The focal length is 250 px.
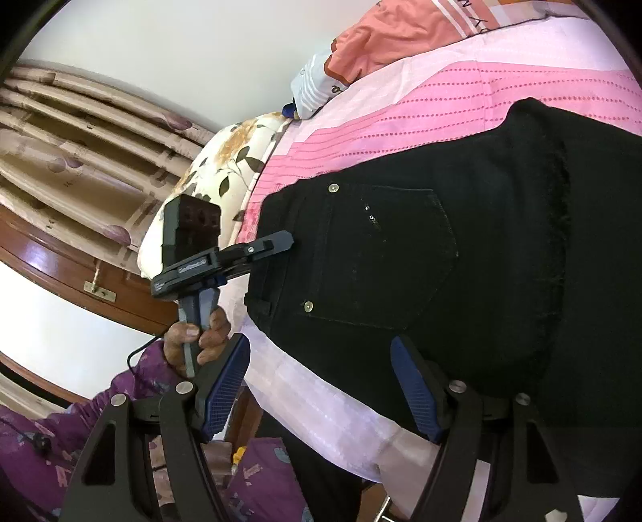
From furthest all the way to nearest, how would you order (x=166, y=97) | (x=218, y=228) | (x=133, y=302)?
(x=133, y=302)
(x=166, y=97)
(x=218, y=228)

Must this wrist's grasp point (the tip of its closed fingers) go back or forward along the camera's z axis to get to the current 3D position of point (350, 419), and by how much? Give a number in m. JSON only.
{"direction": "forward", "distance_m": 0.038}

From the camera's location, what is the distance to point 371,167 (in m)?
0.23

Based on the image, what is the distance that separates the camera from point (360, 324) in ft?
0.60

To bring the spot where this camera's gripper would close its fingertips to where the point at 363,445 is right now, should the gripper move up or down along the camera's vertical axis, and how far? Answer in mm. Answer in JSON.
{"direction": "down", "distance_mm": 90}

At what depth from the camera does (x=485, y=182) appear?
0.449 feet

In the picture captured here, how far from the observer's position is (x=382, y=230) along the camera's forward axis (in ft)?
0.64

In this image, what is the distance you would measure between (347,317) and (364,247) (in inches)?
2.31

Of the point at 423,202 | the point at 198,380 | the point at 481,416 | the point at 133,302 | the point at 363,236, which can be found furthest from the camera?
the point at 133,302

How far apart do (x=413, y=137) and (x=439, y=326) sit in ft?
0.66

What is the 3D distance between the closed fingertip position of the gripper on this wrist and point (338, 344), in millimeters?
68

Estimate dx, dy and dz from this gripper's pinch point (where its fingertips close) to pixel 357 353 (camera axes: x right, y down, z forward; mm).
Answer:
(25, 23, 47)

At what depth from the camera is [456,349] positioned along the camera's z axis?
0.418 ft

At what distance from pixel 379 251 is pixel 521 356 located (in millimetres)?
129

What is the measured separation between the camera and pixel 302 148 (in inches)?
17.24

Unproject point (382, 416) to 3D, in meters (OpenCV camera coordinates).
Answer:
(0.042, 0.100, 0.149)

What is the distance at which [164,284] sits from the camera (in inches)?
8.61

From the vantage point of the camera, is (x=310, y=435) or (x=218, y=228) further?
(x=218, y=228)

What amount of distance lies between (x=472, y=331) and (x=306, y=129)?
0.50 meters

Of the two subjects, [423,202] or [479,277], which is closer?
[479,277]

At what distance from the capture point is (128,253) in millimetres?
773

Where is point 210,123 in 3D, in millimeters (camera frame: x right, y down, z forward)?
(-480, -645, 851)

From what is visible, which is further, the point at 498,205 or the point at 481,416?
the point at 498,205

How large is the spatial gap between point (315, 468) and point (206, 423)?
213 millimetres

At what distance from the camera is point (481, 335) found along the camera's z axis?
11.8 cm

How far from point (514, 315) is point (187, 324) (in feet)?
0.93

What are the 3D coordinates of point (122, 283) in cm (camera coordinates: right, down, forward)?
(-88.4, 4.7, 83.5)
